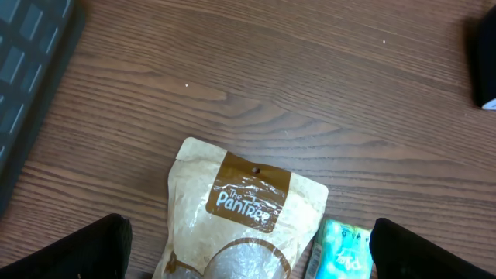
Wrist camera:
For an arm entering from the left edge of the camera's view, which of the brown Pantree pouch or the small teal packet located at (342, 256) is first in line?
the brown Pantree pouch
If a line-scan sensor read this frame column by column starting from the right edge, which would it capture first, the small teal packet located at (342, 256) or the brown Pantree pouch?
the small teal packet
